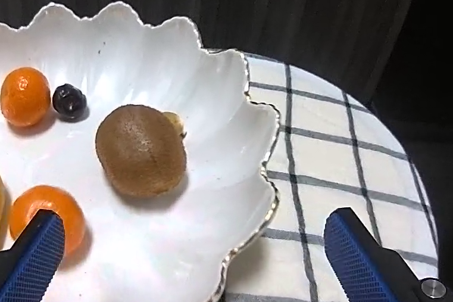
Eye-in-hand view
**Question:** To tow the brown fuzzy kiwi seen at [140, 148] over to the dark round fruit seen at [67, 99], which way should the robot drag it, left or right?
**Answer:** left

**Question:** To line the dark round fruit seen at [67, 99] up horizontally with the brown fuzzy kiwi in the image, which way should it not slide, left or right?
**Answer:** left

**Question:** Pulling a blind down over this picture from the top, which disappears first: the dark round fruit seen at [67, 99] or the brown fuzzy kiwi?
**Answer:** the dark round fruit

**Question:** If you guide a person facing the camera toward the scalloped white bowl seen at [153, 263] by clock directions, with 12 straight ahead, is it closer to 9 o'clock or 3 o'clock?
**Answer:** 3 o'clock

